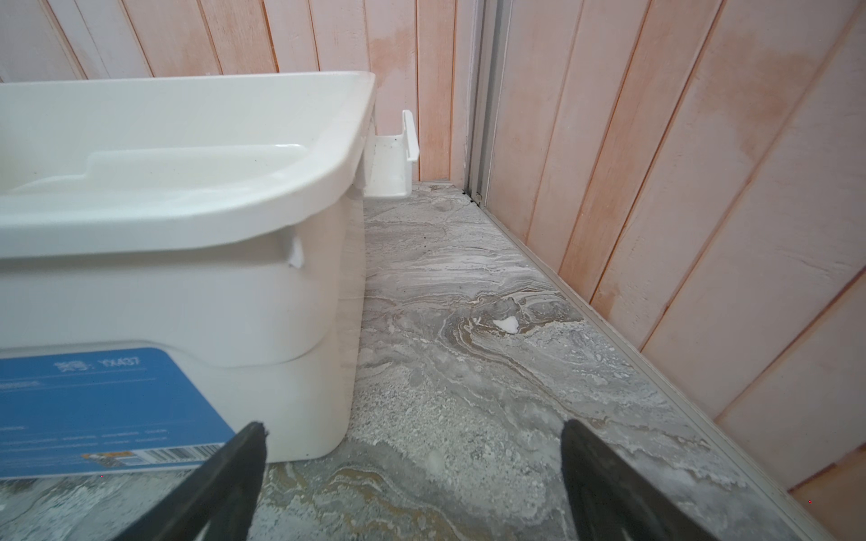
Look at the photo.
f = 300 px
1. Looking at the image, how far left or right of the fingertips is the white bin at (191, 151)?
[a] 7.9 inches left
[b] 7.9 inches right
a
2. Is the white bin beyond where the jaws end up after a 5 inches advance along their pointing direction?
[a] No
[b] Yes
b
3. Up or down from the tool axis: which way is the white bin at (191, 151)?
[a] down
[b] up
b
